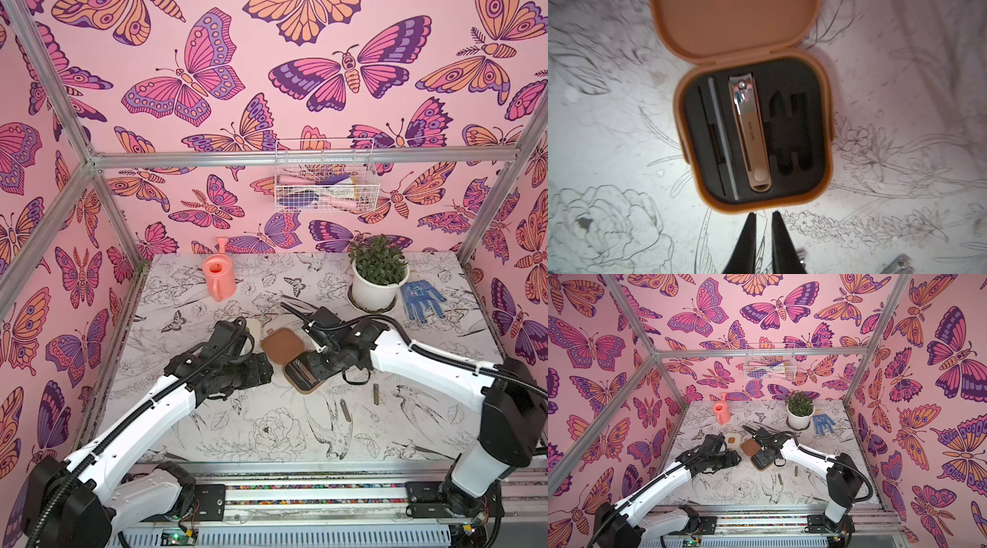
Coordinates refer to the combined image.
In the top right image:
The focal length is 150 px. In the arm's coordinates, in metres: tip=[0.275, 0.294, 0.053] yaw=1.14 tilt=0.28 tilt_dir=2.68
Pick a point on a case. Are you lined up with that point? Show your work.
Case: at (736, 26)
Going straight down, the gripper lands at: (765, 192)
Offset right in the image: about -0.020 m
Offset up in the image: about 0.118 m
Image right, in the arm's axes = (cos(yaw), sin(yaw)) = (cos(1.14), sin(1.14)) = (0.418, 0.909)
Image up, in the arm's axes = (-sin(yaw), cos(yaw)) = (-0.909, 0.418)
Move = offset right * image right + offset up * image up = -0.020 * (0.418, 0.909) + 0.118 * (-0.909, 0.418) = (-0.116, 0.031) m
New position = tip + move = (0.275, 0.294) + (-0.116, 0.031) = (0.159, 0.325) m
Distance to move = sqrt((-0.116)^2 + 0.031^2) = 0.120 m
Lined up (within 0.02 m)? 0.120 >= 0.02, so no
